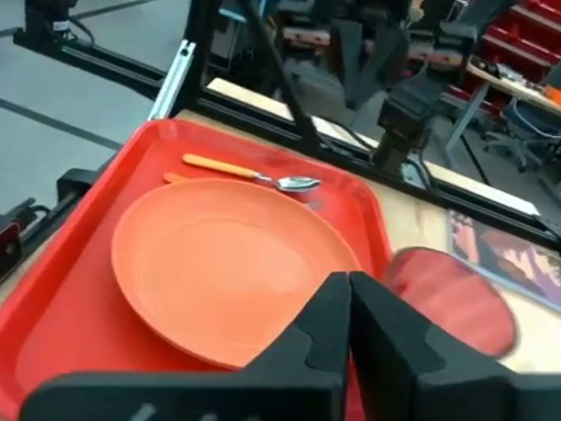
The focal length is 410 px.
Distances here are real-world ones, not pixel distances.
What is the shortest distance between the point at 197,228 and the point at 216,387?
409 mm

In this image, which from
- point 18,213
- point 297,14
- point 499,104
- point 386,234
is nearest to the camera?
point 18,213

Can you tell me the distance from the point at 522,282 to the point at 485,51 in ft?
12.210

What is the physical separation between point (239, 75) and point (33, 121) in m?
1.232

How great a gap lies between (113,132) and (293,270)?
74.13 inches

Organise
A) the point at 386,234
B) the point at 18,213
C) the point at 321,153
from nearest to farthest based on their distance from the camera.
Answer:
the point at 18,213 → the point at 386,234 → the point at 321,153

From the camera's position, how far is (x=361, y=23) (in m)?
0.363

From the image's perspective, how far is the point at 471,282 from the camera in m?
0.265

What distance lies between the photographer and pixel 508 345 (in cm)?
22.0

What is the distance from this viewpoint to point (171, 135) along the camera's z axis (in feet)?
1.877

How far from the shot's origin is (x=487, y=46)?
3597 millimetres

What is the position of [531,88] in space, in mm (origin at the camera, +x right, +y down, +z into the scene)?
(1860, -907, 2932)

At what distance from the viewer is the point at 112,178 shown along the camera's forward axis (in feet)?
1.472

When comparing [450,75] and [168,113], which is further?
[168,113]

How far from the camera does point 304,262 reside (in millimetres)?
460

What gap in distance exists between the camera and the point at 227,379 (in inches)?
1.37

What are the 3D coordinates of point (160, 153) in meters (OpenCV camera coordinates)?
(-0.153, -0.074, 0.542)

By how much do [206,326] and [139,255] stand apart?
87 mm

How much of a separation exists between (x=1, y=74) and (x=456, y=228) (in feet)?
7.897

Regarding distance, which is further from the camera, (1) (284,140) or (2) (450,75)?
(1) (284,140)

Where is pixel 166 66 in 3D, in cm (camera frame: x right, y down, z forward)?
(-75.1, -95.0, 277.8)

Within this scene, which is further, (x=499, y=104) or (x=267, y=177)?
(x=499, y=104)

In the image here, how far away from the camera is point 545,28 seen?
11.453 ft
